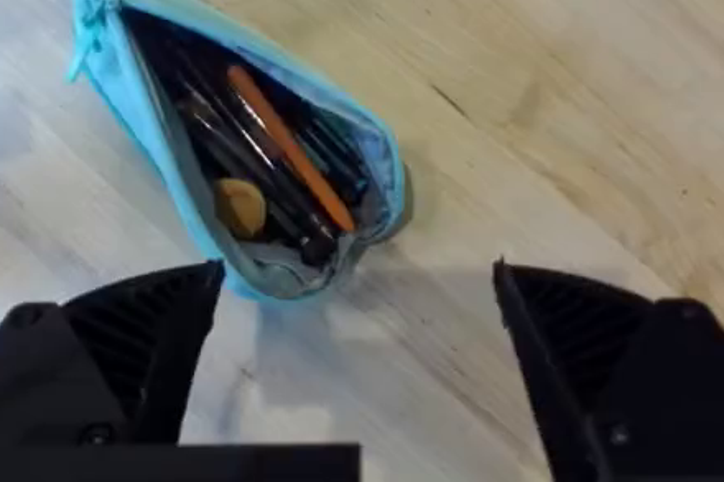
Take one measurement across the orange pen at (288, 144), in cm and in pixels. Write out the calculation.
True size ≈ 11.4 cm
Edge pixels: (230, 66), (352, 230)
Size in the image = √((352 - 230)² + (230 - 66)²) = 204 px
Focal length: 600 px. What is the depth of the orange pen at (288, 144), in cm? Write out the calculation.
Depth = focal length × true size / size in the image = 600 × 11.4 / 204 = 33.5 cm
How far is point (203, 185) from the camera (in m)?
0.307
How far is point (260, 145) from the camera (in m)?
0.342
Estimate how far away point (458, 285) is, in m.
0.370
